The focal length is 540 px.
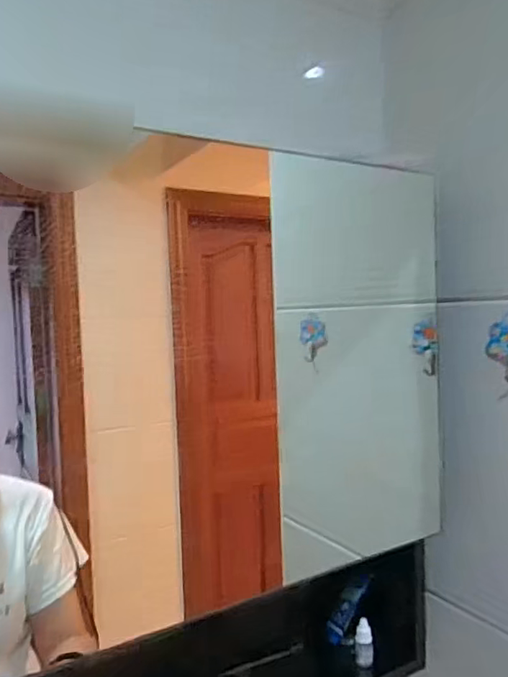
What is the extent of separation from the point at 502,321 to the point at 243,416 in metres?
1.818

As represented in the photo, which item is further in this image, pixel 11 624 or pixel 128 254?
pixel 128 254

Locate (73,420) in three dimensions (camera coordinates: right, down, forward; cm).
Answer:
(-61.8, 28.0, 184.9)

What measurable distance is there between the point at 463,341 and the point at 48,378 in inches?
61.95

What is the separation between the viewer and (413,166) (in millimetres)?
825

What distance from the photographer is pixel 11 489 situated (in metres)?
0.890

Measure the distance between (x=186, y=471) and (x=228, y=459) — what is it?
19.2 cm

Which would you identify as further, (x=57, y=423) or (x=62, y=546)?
(x=57, y=423)

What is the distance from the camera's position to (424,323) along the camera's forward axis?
2.346 ft

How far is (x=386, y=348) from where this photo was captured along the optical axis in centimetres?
78.3

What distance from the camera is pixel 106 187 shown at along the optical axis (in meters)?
2.022

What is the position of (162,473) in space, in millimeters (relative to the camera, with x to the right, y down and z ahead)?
(-341, 505, 2017)

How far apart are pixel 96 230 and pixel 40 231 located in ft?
0.840

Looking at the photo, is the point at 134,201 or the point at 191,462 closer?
the point at 134,201

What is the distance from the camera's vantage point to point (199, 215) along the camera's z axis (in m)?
2.093

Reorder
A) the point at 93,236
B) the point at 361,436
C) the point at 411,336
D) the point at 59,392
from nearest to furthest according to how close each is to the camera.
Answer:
1. the point at 411,336
2. the point at 361,436
3. the point at 59,392
4. the point at 93,236

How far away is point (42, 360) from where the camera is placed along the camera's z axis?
192.5 cm

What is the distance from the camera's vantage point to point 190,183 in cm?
200.4

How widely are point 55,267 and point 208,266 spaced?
24.66 inches

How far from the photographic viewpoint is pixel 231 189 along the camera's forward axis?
2062mm

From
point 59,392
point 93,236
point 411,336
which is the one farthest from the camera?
point 93,236

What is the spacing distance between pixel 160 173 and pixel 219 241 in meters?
0.350

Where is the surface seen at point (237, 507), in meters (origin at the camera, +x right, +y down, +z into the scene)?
(-0.071, 0.741, 2.367)
